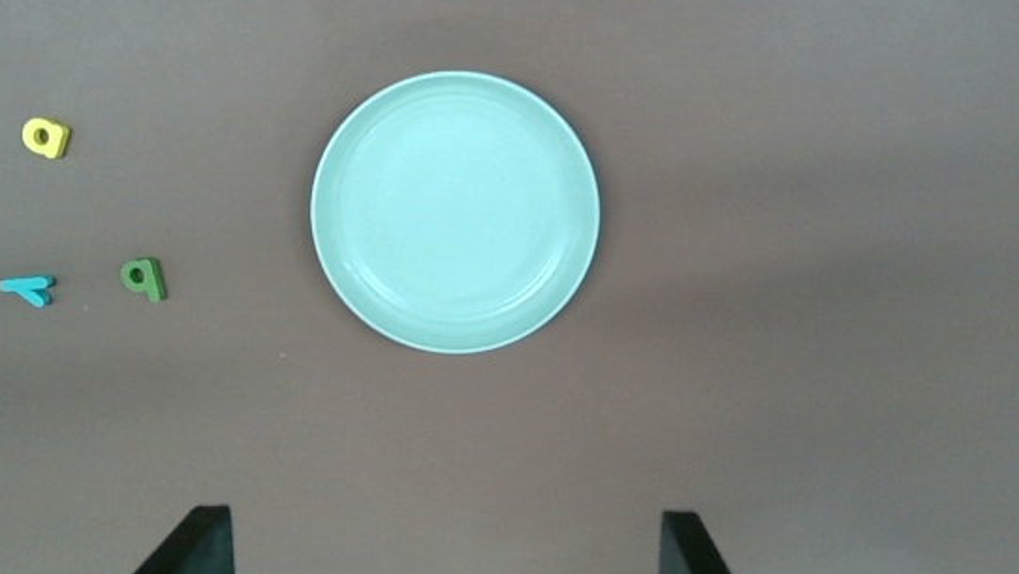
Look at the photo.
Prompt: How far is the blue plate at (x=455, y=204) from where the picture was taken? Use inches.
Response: 20.5in.

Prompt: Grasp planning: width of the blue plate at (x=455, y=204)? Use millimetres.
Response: Best guess: 197mm.

